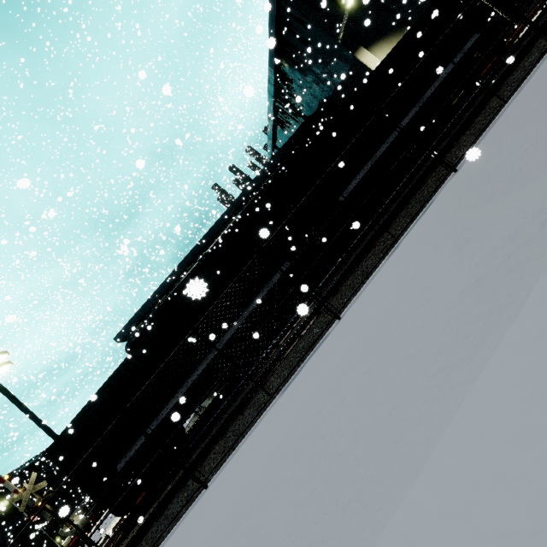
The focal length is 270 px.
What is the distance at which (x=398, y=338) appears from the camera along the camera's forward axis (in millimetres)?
3227

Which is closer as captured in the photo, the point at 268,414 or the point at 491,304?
the point at 491,304

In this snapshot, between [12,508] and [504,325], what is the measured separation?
2459 inches

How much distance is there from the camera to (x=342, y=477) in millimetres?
2635

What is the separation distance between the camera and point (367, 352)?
136 inches

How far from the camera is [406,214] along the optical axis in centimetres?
663

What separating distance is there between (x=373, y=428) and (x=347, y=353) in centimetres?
126

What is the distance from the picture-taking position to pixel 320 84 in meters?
25.5

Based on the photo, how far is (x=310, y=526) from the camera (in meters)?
2.56

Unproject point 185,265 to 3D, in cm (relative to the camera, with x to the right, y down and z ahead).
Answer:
(-895, -83, 2795)

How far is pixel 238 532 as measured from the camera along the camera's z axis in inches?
122

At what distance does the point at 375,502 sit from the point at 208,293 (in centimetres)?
948

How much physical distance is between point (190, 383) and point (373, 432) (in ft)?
30.2

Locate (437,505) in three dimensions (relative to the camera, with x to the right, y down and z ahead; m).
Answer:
(0.76, 1.08, 1.28)

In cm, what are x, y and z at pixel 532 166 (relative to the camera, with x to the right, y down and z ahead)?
(369, -153, 391)

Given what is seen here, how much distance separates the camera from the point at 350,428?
2.91 m

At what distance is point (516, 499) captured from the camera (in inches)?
41.4

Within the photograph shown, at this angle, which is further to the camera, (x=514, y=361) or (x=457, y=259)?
(x=457, y=259)

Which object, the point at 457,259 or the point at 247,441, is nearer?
the point at 457,259

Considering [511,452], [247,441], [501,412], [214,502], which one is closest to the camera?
[511,452]

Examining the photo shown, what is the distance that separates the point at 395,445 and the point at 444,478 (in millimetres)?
1242

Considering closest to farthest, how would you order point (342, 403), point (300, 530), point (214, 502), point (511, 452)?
1. point (511, 452)
2. point (300, 530)
3. point (342, 403)
4. point (214, 502)

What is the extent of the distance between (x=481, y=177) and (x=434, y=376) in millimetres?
3835
